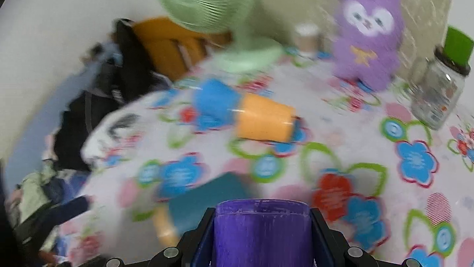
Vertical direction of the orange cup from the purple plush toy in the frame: down
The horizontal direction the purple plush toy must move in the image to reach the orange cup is left.
